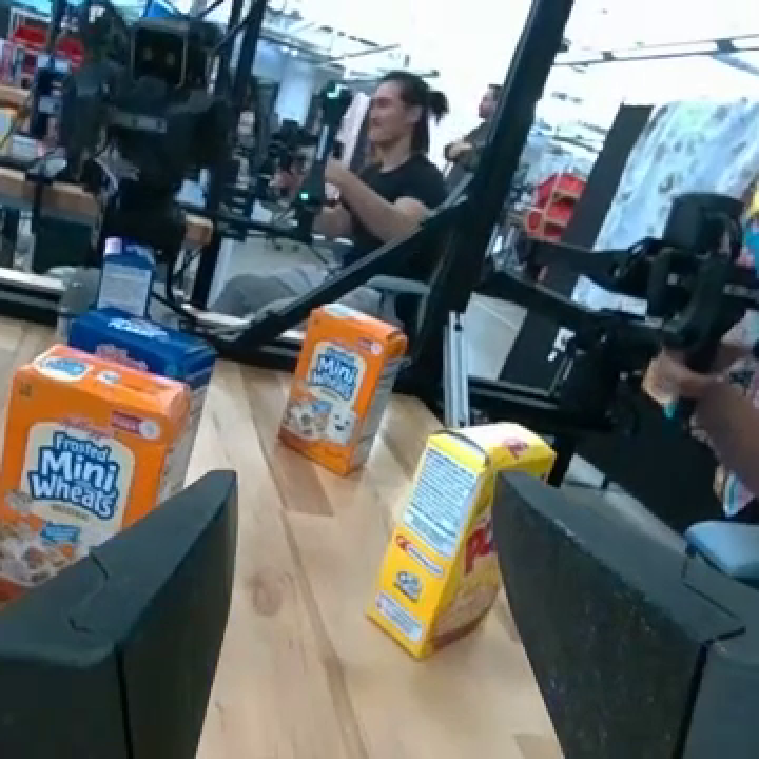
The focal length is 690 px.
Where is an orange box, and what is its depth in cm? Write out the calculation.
Pixel: (353, 355)
Edge pixels: (311, 459), (366, 315)
Size in the image = sqrt((366 - 311)^2 + (459 - 315)^2) = 154 px
Physical size ≈ 13.2 cm
Distance from the camera = focal length * physical size / size in the image = 690 * 13.2 / 154 = 59.1 cm
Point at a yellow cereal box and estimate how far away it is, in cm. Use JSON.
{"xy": [437, 591], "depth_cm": 36.8}
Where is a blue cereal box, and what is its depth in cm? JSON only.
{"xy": [123, 338], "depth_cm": 37.4}
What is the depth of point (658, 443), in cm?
278.0
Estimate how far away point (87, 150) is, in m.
0.522
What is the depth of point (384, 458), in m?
0.635
